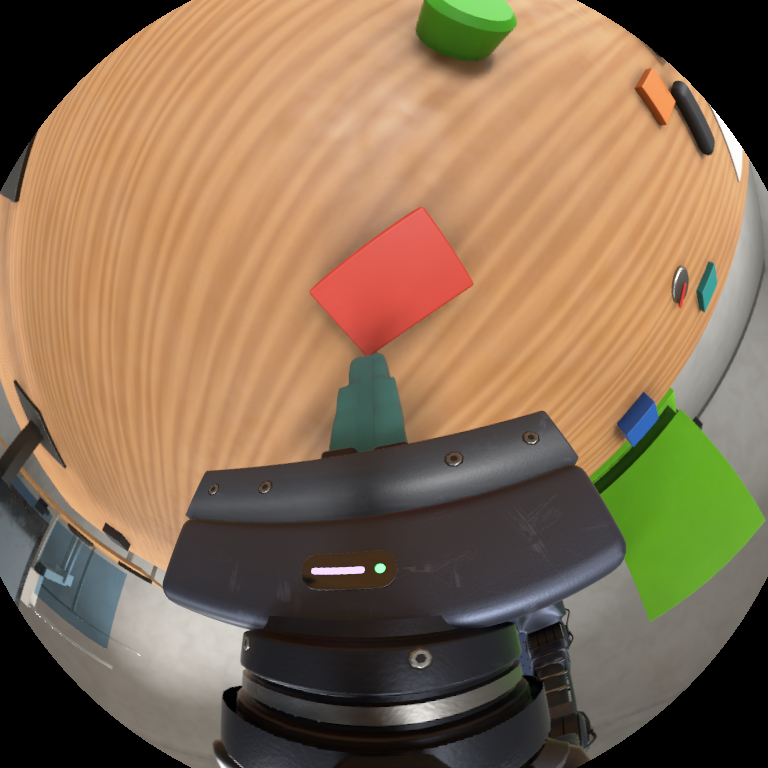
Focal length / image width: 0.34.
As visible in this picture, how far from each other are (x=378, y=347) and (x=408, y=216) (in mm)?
79

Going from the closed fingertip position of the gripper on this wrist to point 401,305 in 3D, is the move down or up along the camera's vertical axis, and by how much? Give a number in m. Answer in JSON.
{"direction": "up", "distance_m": 0.037}

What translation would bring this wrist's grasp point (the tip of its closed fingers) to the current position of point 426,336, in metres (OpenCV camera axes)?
(0.040, -0.027, 0.038)

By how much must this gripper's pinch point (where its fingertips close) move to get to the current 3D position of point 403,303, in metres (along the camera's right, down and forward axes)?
(0.019, -0.038, -0.010)

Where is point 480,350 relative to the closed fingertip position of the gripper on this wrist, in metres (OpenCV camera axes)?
(0.086, -0.019, 0.046)

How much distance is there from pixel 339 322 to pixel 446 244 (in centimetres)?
7.6

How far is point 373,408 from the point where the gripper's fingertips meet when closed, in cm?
5.3

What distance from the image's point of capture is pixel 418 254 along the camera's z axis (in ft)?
0.418

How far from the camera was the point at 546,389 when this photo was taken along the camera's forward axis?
0.224 m

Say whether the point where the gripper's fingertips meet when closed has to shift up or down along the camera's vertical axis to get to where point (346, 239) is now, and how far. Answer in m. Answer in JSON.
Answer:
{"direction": "up", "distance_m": 0.086}

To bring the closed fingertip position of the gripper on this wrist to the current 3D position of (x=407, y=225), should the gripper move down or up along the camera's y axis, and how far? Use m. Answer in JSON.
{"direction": "up", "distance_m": 0.075}

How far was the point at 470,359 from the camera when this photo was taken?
203 millimetres

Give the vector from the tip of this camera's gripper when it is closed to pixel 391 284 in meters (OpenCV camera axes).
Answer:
(0.012, -0.047, -0.016)

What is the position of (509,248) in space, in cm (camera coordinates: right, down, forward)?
(9.1, -9.8, 15.4)

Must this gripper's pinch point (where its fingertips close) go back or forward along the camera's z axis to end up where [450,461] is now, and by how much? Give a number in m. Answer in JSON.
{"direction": "back", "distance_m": 0.095}

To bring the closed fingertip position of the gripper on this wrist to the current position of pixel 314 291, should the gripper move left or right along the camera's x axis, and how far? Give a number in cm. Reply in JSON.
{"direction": "left", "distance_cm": 3.1}

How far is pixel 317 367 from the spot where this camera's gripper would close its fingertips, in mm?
66

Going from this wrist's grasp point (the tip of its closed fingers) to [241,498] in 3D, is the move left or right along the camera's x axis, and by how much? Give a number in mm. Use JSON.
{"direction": "left", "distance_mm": 32}

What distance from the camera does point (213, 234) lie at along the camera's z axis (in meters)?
0.136

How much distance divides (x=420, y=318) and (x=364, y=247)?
0.171 ft
